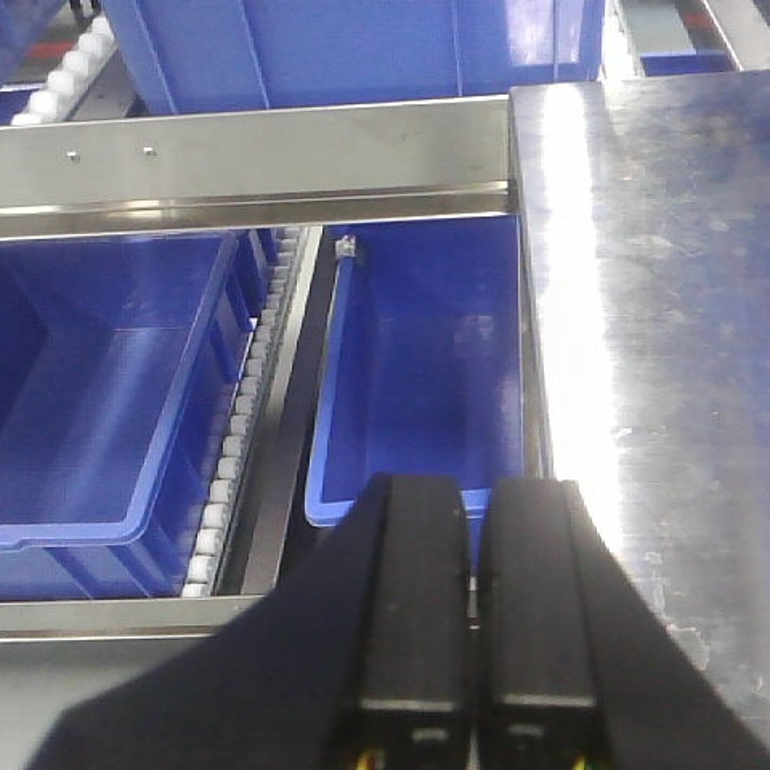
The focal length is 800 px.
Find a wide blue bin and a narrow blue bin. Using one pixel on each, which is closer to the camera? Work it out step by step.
Wide blue bin: at (198, 55), depth ≈ 52.2 cm
Narrow blue bin: at (98, 348), depth ≈ 113.5 cm
Comparison: 52.2 < 113.5
Closer: wide blue bin
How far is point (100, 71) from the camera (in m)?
0.658
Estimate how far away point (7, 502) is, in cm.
93.3
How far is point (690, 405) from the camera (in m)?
0.273
